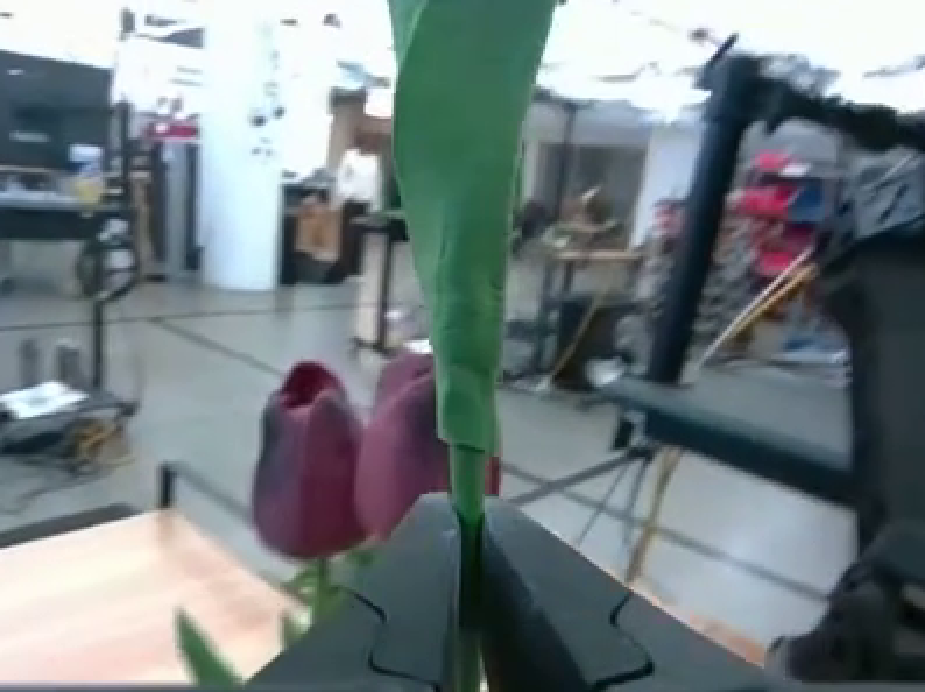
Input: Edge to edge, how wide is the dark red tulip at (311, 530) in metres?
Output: 0.025
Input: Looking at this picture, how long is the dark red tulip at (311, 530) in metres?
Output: 0.048
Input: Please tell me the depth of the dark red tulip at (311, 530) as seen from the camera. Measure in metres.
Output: 0.180
